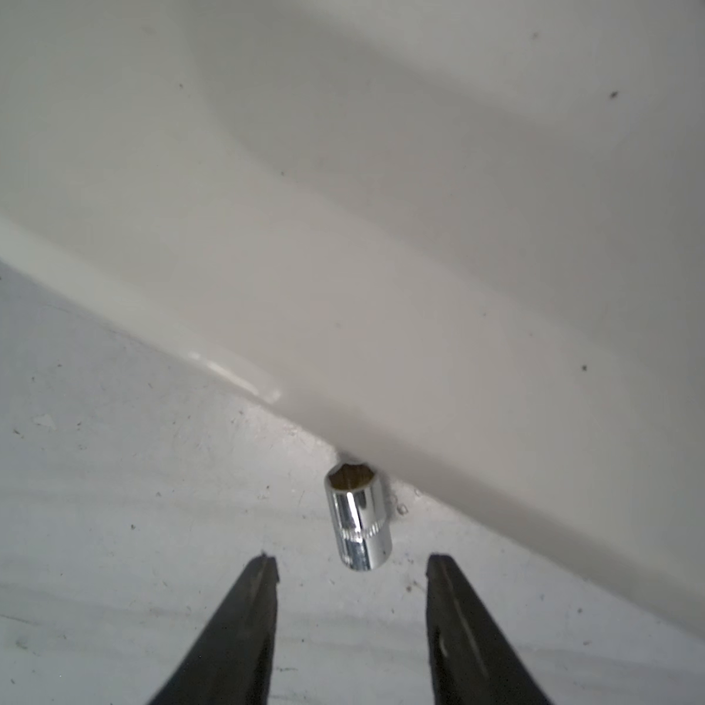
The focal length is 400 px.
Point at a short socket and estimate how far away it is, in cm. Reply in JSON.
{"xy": [352, 483], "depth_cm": 11.8}
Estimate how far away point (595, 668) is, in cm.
13.2
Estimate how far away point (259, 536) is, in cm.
14.0
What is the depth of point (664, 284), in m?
0.095
